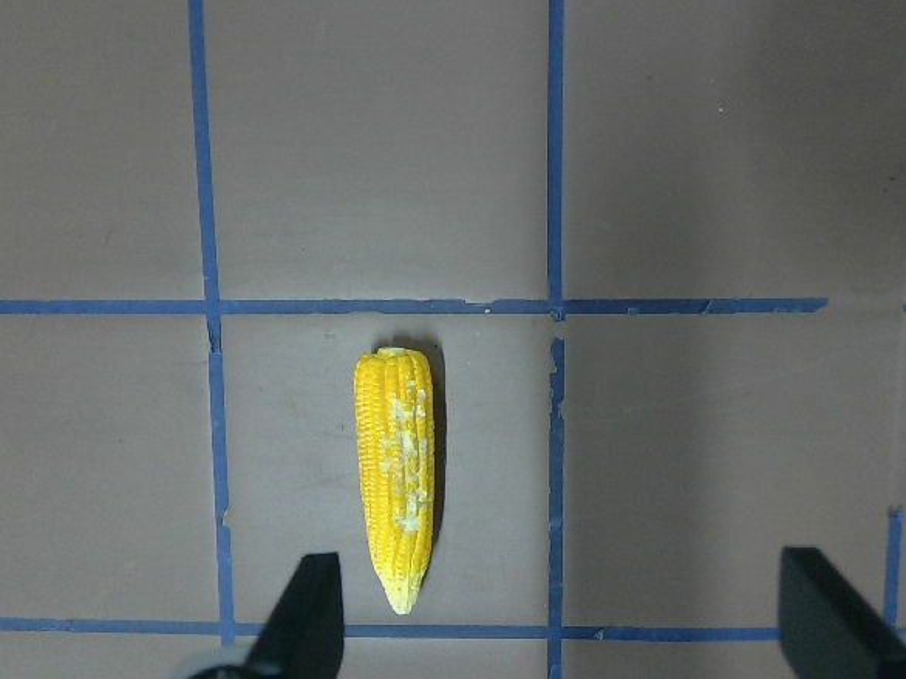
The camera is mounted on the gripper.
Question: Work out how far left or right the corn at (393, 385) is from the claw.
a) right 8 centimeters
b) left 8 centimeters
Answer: b

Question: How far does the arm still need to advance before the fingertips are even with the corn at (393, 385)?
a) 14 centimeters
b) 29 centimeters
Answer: b

